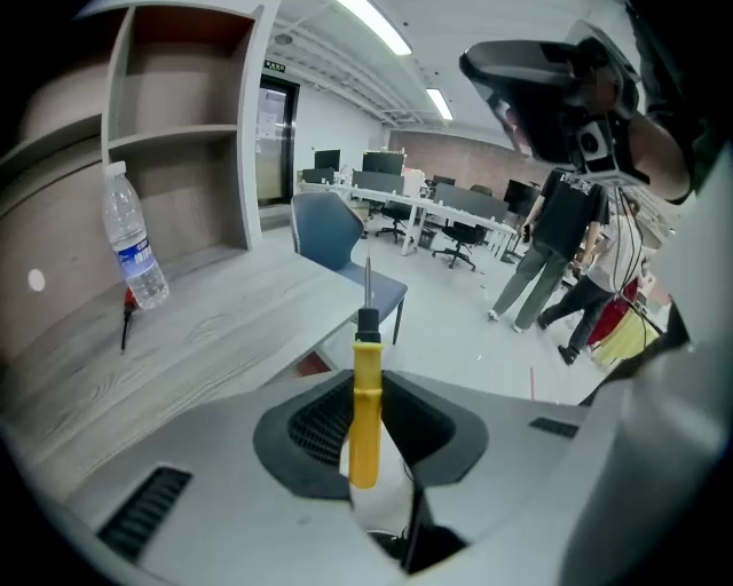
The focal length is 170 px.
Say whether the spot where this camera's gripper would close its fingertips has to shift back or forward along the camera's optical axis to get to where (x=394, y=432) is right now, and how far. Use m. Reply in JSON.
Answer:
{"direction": "back", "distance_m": 0.021}

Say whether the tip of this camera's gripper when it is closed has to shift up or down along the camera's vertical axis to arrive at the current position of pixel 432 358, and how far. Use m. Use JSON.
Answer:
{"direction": "down", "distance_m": 0.419}

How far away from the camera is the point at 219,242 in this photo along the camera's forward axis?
0.379 m

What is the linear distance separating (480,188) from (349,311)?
280.9 cm

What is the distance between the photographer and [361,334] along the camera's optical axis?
0.386 ft

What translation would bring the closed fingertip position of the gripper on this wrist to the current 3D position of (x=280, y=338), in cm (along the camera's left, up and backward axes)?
(11.1, -0.4, -7.9)

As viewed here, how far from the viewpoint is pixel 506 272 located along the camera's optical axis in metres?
2.517

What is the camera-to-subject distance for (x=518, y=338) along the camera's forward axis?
1.294 m

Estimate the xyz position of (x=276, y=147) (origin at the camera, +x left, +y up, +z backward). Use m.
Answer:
(1.562, 2.487, -2.281)

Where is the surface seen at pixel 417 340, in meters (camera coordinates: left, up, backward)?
(-0.371, -0.371, -1.203)

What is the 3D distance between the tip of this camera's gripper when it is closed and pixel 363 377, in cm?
1.1

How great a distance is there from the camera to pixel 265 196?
8.618 ft

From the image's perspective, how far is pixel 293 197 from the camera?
602 millimetres

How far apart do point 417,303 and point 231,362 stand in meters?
1.529

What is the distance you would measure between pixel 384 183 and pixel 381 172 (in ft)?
0.594

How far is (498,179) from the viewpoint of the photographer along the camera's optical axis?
3.152 meters

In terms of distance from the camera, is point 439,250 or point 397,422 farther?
point 439,250

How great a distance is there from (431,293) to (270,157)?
3348 millimetres

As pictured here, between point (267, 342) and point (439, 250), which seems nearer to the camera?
point (267, 342)

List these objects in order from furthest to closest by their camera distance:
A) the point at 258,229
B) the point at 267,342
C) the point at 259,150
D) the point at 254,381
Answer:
the point at 259,150 > the point at 258,229 > the point at 267,342 > the point at 254,381

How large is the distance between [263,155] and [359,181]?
69.85 inches

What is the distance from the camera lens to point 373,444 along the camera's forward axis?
3.86 inches

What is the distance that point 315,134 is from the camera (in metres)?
2.571

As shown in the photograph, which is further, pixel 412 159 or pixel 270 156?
pixel 412 159

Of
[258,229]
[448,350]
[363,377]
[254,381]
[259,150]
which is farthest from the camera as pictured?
[259,150]

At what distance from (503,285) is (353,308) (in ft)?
8.913

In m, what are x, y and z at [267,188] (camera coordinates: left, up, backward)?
(1.775, 1.825, -2.579)
